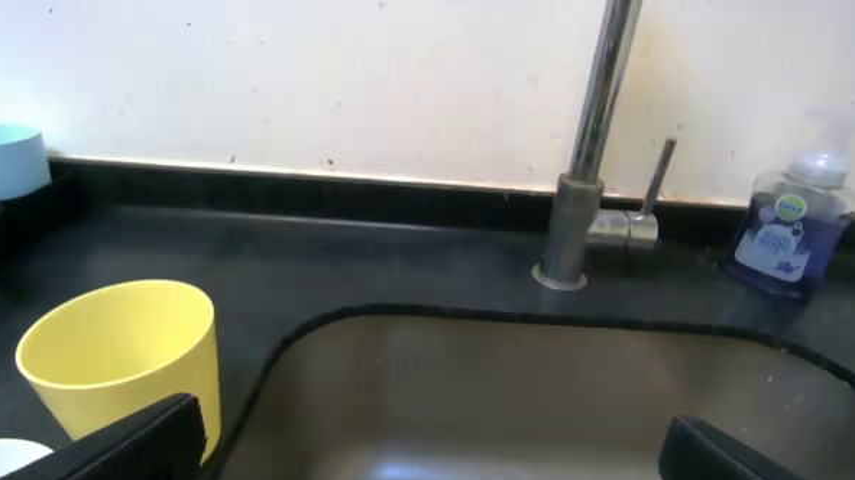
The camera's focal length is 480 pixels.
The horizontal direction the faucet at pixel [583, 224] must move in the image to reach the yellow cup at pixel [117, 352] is left.
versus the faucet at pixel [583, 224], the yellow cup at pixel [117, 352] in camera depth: closer
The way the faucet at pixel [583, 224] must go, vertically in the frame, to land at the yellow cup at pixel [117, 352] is down.
